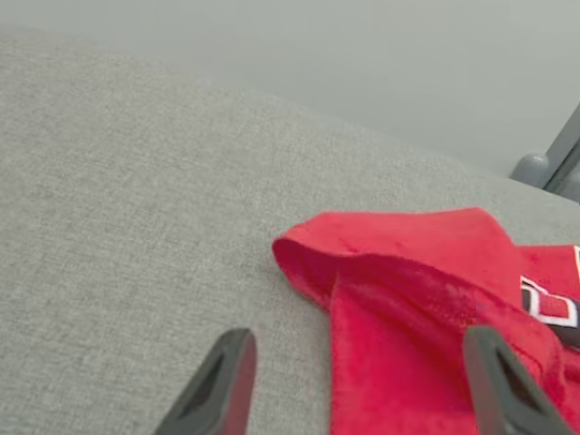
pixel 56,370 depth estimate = 19 cm.
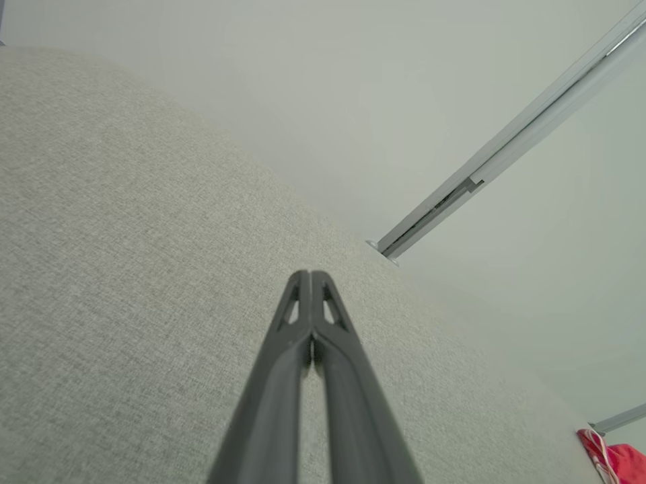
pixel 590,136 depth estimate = 61 cm.
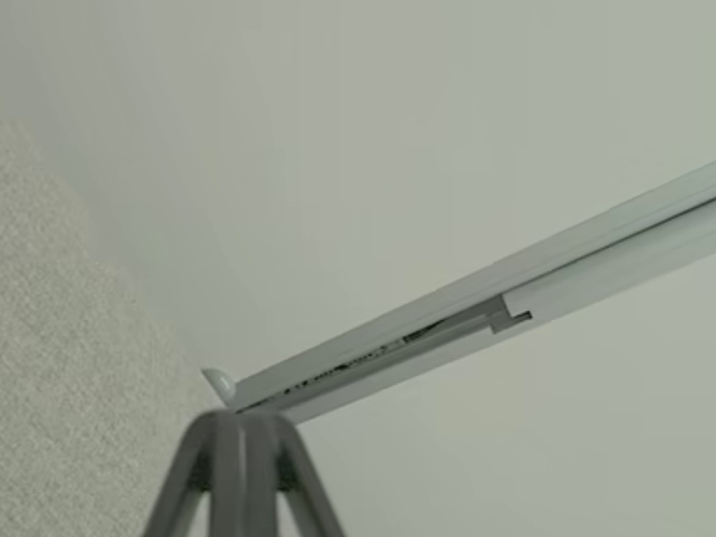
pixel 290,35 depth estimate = 65 cm.
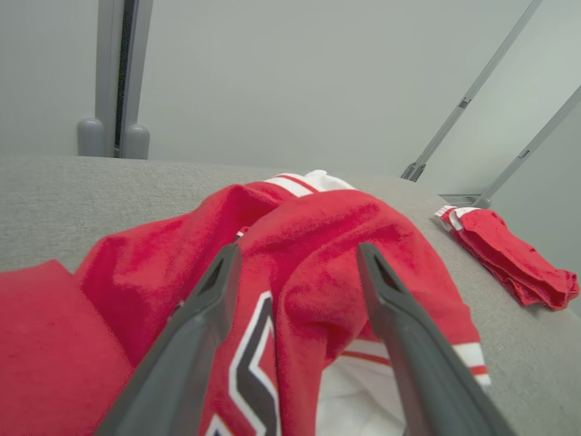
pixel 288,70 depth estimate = 58 cm.
